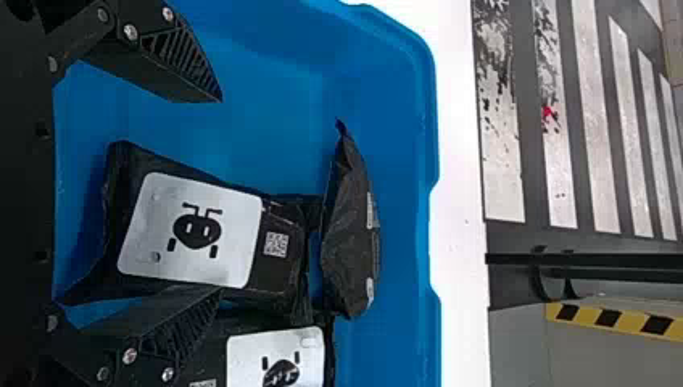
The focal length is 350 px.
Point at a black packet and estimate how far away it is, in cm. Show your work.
Position in the image: (350, 249)
Opposite edges: (322, 220), (377, 220)
Apparent size = 377 - 322 = 55 px
Physical size ≈ 3.8 cm
Depth = focal length · physical size / apparent size = 350 · 3.8 / 55 = 24.2 cm
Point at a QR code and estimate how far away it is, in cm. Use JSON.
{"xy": [276, 239], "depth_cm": 21.7}
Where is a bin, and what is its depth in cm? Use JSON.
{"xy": [319, 62], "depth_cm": 28.7}
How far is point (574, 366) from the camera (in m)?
1.85
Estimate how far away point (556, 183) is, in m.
2.31
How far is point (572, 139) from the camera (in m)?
2.58
